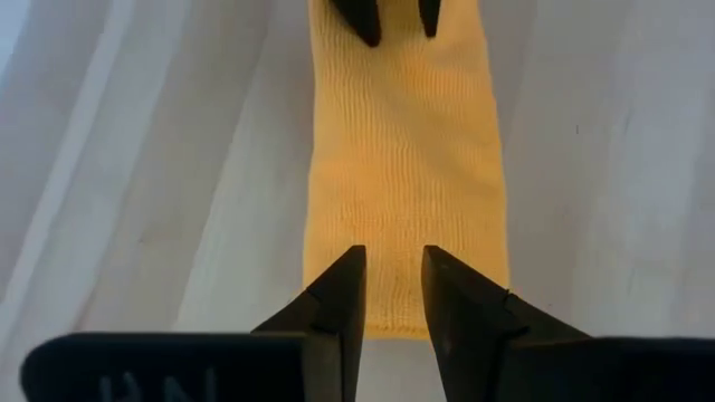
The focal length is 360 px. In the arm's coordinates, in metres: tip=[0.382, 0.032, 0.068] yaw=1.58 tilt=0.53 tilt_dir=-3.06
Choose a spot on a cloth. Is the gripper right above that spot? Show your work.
Cloth: at (406, 188)
Going straight down, the gripper lands at: (390, 267)
Error right in the picture ≈ 0.007 m
Error up in the picture ≈ 0.032 m
Picture right, in the arm's axes = (cos(yaw), sin(yaw)) = (cos(1.58), sin(1.58)) = (-0.009, 1.000)
Picture up, in the arm's axes = (-sin(yaw), cos(yaw)) = (-1.000, -0.009)
Move = error right × picture right + error up × picture up = 0.007 × (-0.009, 1.000) + 0.032 × (-1.000, -0.009) = (-0.032, 0.007) m
Goal = tip + move = (0.382, 0.032) + (-0.032, 0.007) = (0.350, 0.039) m
Length of the move = √((-0.032)² + 0.007²) = 0.033 m
Lined up (within 0.02 m)? 0.033 ≥ 0.02, so no
